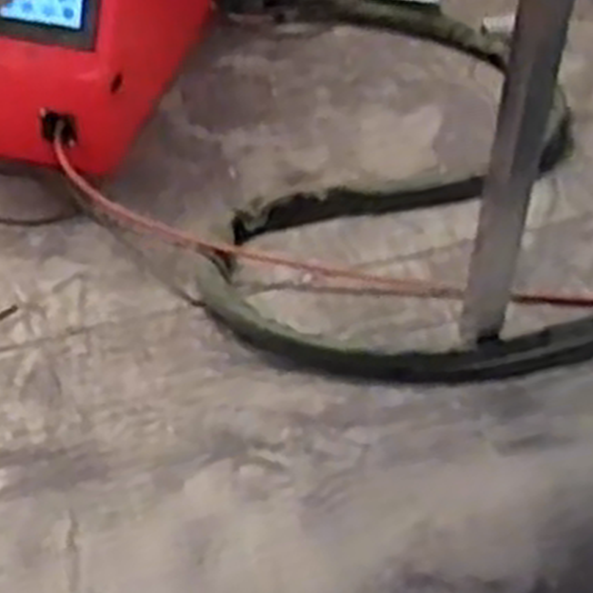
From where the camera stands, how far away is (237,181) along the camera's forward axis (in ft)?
5.81

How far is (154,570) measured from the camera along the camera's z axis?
1207 mm

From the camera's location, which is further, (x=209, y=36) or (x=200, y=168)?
(x=209, y=36)

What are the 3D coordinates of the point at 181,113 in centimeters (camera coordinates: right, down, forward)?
(-19.1, -30.0, 190.8)

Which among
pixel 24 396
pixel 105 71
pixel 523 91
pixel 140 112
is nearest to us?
pixel 523 91

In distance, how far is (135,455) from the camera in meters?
1.31

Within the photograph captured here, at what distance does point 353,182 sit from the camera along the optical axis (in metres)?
1.77

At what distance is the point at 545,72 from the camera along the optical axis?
1.19 meters

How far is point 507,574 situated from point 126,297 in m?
0.62

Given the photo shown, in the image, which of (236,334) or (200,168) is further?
(200,168)

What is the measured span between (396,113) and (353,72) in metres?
0.11

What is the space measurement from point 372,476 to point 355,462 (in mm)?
28

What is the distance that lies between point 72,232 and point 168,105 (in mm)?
370

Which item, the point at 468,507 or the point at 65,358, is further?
the point at 65,358

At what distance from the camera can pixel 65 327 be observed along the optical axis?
149.2 cm

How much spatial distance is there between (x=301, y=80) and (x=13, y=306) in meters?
0.71

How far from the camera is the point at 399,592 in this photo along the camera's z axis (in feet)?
3.89

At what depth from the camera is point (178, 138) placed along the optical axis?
6.193ft

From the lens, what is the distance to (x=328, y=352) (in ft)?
4.85

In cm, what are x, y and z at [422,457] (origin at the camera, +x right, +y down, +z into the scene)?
(14.7, 18.8, 133.7)

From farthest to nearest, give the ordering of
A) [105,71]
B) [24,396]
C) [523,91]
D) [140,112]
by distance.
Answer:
[140,112] → [105,71] → [24,396] → [523,91]

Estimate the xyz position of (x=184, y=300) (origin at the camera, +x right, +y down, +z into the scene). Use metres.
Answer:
(-0.151, 0.005, 1.539)

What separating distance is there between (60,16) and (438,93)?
2.211 feet
